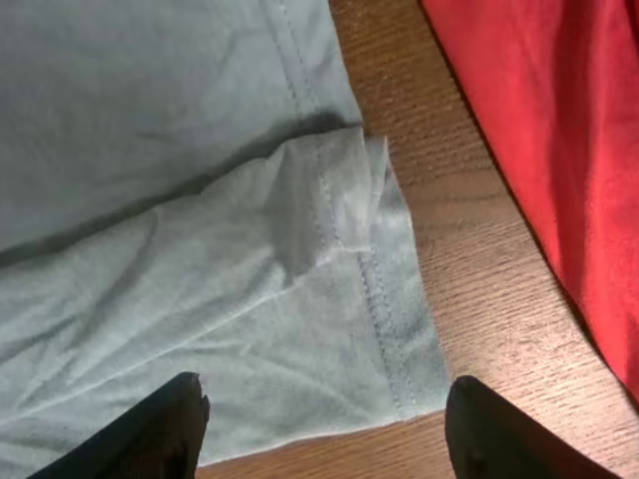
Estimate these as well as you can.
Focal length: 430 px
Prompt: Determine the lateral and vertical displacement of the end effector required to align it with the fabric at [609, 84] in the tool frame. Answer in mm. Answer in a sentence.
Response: The sideways and vertical offset from the gripper's axis to the fabric at [609, 84] is 92 mm right and 59 mm up.

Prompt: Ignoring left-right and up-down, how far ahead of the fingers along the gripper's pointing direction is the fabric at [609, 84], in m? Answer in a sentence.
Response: In the gripper's forward direction, the gap from the tips to the fabric at [609, 84] measures 0.077 m.

